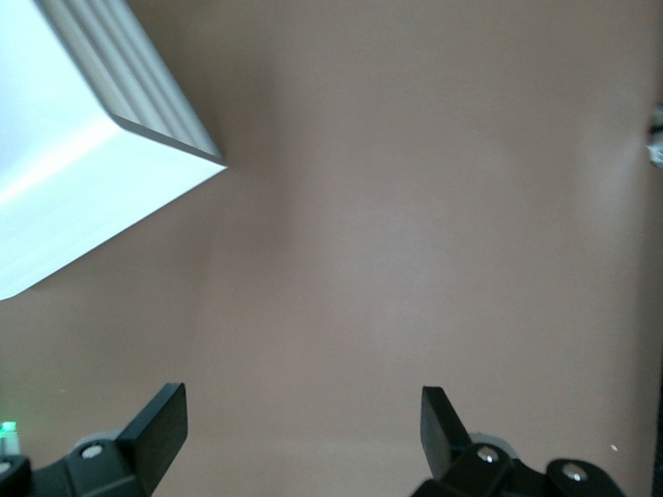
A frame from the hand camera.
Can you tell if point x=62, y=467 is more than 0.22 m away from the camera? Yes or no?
no
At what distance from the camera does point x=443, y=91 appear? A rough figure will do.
It's 0.52 m away.
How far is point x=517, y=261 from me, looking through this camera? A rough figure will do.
Its depth is about 0.54 m.
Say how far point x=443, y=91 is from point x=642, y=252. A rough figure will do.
The distance is about 0.34 m.
